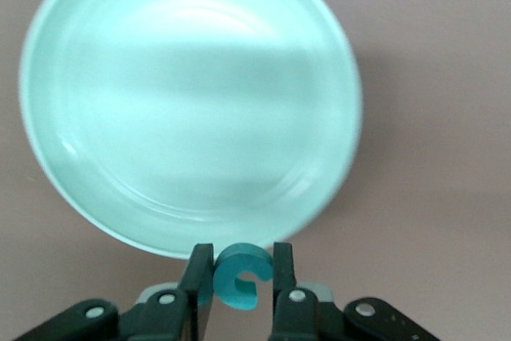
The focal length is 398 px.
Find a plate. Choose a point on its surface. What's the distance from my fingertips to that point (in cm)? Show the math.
Where the fingertips would meet: pixel (241, 266), depth ≈ 16.4 cm
Plate: pixel (193, 92), depth ≈ 25.0 cm
Forward = object depth - fingertip depth = 25.0 - 16.4 = 8.6 cm
Right of the fingertips ≈ -3.6 cm
Down from the fingertips ≈ -7.7 cm
Distance = √(forward² + right² + down²) = √(8.6² + (-3.6)² + (-7.7)²) = 12.1 cm
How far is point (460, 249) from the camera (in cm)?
28.4
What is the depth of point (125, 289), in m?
0.295
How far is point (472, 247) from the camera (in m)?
0.284
